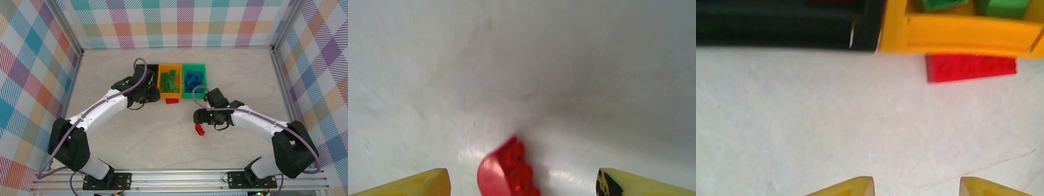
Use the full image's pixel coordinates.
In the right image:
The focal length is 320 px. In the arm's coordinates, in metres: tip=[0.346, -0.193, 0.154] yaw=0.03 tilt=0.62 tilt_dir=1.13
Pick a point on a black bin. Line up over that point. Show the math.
Black bin: pixel (767, 29)
Spot straight below the gripper: (858, 143)
Offset right in the picture ≈ -0.054 m
Offset up in the picture ≈ 0.068 m
Picture right, in the arm's axes = (cos(yaw), sin(yaw)) = (cos(0.03), sin(0.03)) = (1.000, 0.030)
Picture up, in the arm's axes = (-sin(yaw), cos(yaw)) = (-0.030, 1.000)
Move = offset right * picture right + offset up * picture up = -0.054 * (1.000, 0.030) + 0.068 * (-0.030, 1.000) = (-0.056, 0.066) m
Target = tip + move = (0.346, -0.193) + (-0.056, 0.066) = (0.290, -0.127) m
Distance to move = sqrt((-0.056)^2 + 0.066^2) = 0.087 m
Lined up before the move (within 0.02 m)? 0.087 >= 0.02, so no
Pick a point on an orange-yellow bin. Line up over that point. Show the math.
Orange-yellow bin: pixel (972, 35)
Spot straight below the gripper: (858, 143)
Offset right in the picture ≈ 0.066 m
Offset up in the picture ≈ 0.070 m
Picture right, in the arm's axes = (cos(yaw), sin(yaw)) = (cos(0.03), sin(0.03)) = (1.000, 0.030)
Picture up, in the arm's axes = (-sin(yaw), cos(yaw)) = (-0.030, 1.000)
Move = offset right * picture right + offset up * picture up = 0.066 * (1.000, 0.030) + 0.070 * (-0.030, 1.000) = (0.064, 0.072) m
Target = tip + move = (0.346, -0.193) + (0.064, 0.072) = (0.410, -0.121) m
Distance to move = sqrt(0.064^2 + 0.072^2) = 0.096 m
Lined up before the move (within 0.02 m)? 0.096 >= 0.02, so no
